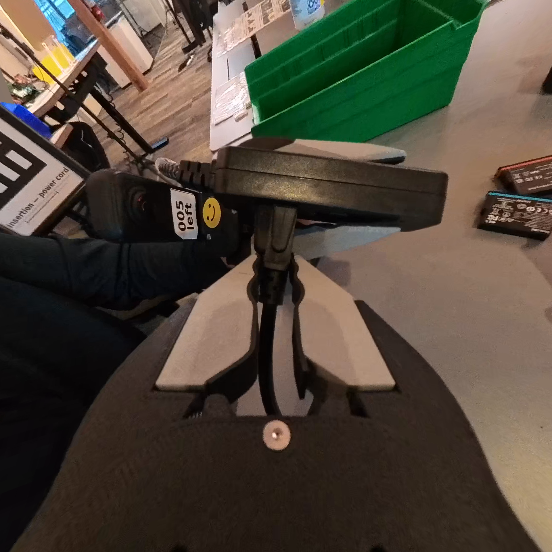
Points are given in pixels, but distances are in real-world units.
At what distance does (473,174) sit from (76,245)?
21.10 inches

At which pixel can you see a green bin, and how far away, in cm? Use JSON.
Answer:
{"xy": [358, 89], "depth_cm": 29.2}

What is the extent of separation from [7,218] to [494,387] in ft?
2.995

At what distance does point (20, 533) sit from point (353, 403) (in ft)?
1.133

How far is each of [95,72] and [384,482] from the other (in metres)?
2.906

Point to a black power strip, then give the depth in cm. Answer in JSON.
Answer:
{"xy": [329, 185], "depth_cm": 11.4}

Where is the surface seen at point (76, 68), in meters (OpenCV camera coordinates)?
(-1.402, -1.456, 1.624)

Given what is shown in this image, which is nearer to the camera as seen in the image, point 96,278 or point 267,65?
point 96,278

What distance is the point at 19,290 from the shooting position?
285 millimetres

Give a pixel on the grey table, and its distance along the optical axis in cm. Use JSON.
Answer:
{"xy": [433, 328], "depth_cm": 22.0}

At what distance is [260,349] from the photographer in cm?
13.0

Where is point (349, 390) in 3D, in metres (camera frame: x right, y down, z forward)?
(0.020, 0.031, 0.063)

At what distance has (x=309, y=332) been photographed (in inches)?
3.15

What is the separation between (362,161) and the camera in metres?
0.114

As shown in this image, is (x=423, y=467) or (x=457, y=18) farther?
(x=457, y=18)

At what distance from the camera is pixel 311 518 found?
0.129ft

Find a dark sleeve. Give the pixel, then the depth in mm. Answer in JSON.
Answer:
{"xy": [90, 268], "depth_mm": 337}

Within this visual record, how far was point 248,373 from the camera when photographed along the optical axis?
72 millimetres

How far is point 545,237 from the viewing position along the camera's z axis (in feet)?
0.693

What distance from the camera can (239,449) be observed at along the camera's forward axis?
0.047 metres

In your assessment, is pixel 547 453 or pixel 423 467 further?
pixel 547 453

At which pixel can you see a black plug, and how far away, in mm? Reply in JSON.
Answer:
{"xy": [274, 233], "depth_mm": 125}
